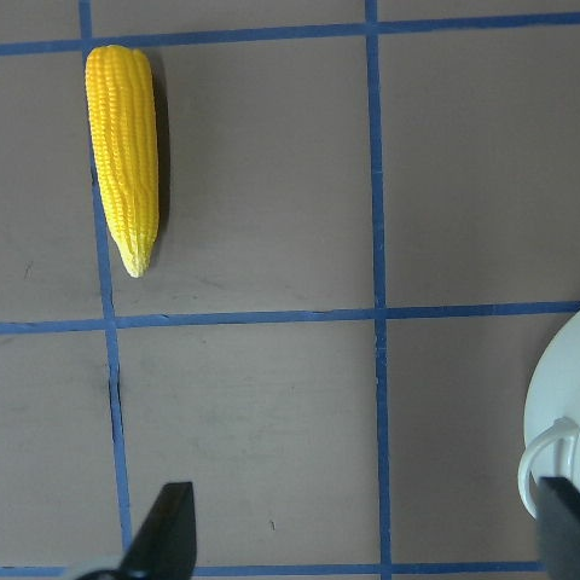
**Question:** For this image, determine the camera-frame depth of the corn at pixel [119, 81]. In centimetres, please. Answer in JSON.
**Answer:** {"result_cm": 43.1}

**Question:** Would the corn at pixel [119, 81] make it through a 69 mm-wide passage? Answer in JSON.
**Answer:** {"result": true}

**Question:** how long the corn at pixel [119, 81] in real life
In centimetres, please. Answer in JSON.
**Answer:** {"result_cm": 18.1}

